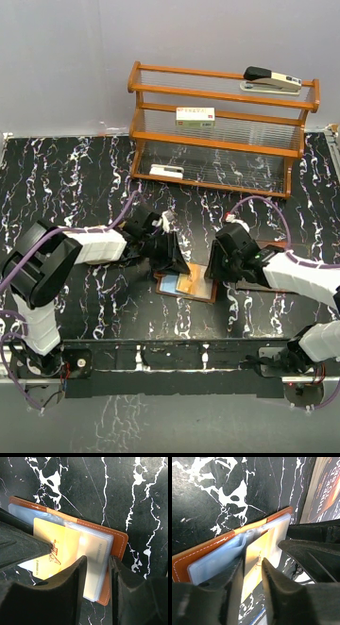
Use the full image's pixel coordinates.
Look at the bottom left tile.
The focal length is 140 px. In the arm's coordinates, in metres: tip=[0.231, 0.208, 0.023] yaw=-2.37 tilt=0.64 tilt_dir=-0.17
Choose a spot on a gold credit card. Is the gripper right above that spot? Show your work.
Gold credit card: pixel (59, 548)
Going straight down, the gripper lands at: (97, 557)
Gap right in the picture ≈ -0.045 m
Gap up in the picture ≈ 0.007 m
Picture right, in the arm's axes = (cos(yaw), sin(yaw)) = (cos(-2.37), sin(-2.37)) = (-0.717, -0.697)
Picture up, in the arm's axes = (-sin(yaw), cos(yaw)) = (0.697, -0.717)
Move = gap right × picture right + gap up × picture up = -0.045 × (-0.717, -0.697) + 0.007 × (0.697, -0.717) = (0.037, 0.026) m
Target = tip + move = (0.231, 0.208) + (0.037, 0.026) = (0.268, 0.234) m
Distance to move = √(0.037² + 0.026²) = 0.045 m
Lined up (within 0.02 m)? 0.045 ≥ 0.02, so no
